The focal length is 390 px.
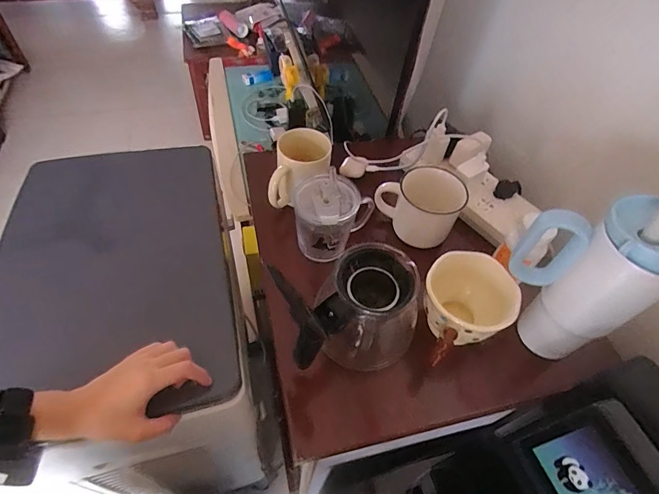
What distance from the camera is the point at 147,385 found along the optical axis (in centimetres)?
40.2

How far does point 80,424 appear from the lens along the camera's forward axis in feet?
1.25

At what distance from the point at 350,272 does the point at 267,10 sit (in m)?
2.08

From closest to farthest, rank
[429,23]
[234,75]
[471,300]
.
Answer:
[471,300], [429,23], [234,75]

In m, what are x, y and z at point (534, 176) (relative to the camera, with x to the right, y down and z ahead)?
(0.369, -0.127, 0.706)

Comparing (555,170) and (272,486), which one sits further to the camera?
(272,486)

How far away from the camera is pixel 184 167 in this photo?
705 millimetres

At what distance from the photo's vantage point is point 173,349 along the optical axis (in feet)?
1.45

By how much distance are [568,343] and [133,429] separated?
48.4 cm

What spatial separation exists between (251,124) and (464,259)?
39.96 inches

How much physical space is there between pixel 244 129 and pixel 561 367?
1.11m

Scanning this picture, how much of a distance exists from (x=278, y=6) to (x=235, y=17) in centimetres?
32.2

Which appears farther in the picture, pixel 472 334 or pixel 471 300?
pixel 471 300

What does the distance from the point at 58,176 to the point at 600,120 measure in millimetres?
883

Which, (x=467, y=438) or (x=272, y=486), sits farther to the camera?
(x=272, y=486)

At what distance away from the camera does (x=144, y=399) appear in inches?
15.74

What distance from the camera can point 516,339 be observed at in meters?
0.59

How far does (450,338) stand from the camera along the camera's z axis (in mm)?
430

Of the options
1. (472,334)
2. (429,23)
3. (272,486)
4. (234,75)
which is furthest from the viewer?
(234,75)

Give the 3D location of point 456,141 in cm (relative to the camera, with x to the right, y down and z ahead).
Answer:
(20.7, -17.2, 64.2)

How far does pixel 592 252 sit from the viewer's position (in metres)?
0.39

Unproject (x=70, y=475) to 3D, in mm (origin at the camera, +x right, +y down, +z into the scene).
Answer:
(-321, 283, 487)

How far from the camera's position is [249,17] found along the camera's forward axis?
6.329 feet
